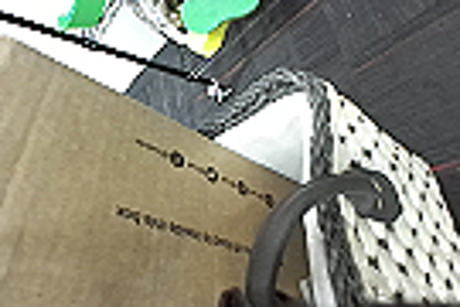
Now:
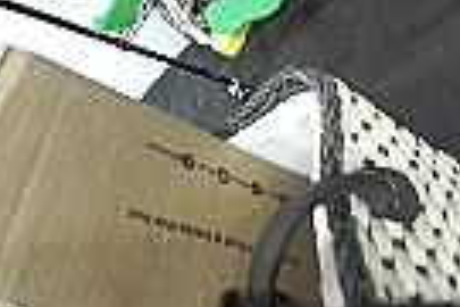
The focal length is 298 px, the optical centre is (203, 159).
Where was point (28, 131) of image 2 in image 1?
[13, 124]
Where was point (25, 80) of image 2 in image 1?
[8, 69]
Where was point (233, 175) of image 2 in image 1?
[220, 175]
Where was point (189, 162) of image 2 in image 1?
[178, 161]
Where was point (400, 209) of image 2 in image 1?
[383, 210]
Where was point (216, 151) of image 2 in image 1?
[204, 151]
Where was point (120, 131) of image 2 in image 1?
[110, 127]
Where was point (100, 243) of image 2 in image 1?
[89, 243]
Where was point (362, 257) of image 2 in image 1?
[352, 256]
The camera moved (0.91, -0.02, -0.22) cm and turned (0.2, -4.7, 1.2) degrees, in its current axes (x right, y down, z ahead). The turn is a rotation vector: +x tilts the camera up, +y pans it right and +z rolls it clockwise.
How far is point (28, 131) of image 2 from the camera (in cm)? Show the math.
In image 1: (13, 124)
Lens distortion: small
Corrected for the turn = (13, 124) rotated by (-0.2, 4.7, -1.2) degrees = (45, 130)
Disparity in x = 45 - 28 = 17 px
Pixels from centre = 45 - 203 = -158 px
Depth = (focal length × move right - pixels from centre × move ahead) / disparity = (298 × 0.91 - (-158) × (-0.22)) / 17 = (271.18 - 34.76) / 17 = 236.42 / 17 = 13.9 cm
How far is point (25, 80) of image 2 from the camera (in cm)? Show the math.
In image 1: (8, 69)
Lens distortion: small
Corrected for the turn = (8, 69) rotated by (-0.2, 4.7, -1.2) degrees = (40, 78)
Disparity in x = 40 - 25 = 15 px
Pixels from centre = 40 - 203 = -163 px
Depth = (focal length × move right - pixels from centre × move ahead) / disparity = (298 × 0.91 - (-163) × (-0.22)) / 15 = (271.18 - 35.86) / 15 = 235.32 / 15 = 15.7 cm
